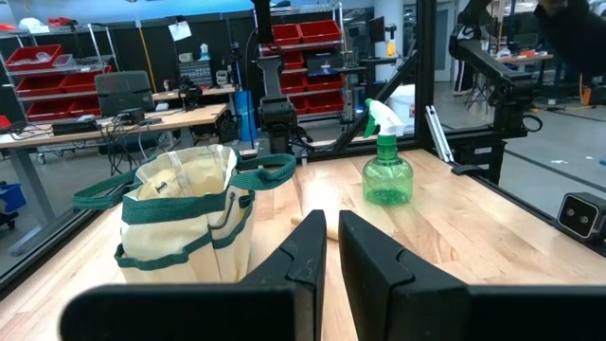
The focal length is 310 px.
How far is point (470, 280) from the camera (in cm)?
33.4
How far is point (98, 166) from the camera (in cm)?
368.3
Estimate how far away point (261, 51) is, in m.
0.87
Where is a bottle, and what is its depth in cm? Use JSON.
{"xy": [388, 170], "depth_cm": 49.9}
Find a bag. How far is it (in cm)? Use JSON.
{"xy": [187, 200], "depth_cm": 25.7}
